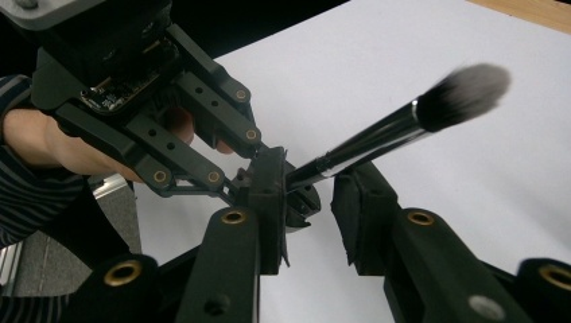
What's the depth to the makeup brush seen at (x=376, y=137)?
62 mm.
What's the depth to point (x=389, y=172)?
256 mm.
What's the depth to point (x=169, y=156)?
125 mm.
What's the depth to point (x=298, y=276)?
215 mm.
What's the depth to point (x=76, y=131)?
126 mm.
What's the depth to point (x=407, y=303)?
64 mm.
